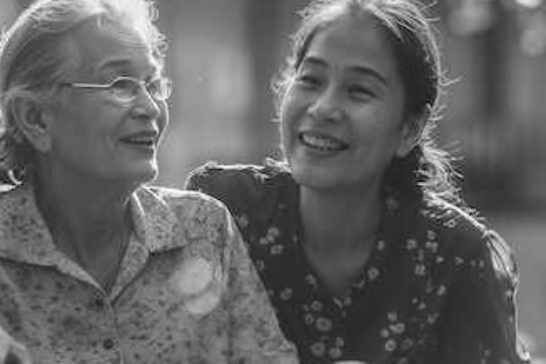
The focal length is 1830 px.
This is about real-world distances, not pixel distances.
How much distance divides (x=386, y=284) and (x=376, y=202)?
18 cm

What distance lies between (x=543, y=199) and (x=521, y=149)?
0.45 meters

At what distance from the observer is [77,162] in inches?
130

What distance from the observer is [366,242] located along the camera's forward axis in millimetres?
3625

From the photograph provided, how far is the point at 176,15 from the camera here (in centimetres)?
1545

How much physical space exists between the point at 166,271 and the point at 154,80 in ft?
1.16

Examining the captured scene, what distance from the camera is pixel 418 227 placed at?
11.7ft

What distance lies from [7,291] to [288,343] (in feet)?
1.77

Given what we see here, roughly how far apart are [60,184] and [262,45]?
473 inches

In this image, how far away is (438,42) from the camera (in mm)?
3727

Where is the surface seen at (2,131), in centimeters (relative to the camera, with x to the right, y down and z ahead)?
(-51, -10, 342)

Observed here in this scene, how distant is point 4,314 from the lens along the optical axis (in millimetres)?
3240

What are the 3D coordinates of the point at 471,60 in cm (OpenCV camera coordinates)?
(164, -100, 1511)

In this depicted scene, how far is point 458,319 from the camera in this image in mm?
3473

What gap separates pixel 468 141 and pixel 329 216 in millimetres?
11439

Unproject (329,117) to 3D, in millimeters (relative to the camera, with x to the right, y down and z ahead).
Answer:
(107, -121, 3454)

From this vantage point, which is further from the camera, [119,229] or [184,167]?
[184,167]

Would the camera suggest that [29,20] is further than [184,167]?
No

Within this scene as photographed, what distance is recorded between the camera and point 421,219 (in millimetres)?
3590

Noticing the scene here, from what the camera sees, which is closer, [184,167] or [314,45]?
[314,45]

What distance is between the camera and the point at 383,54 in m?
3.52
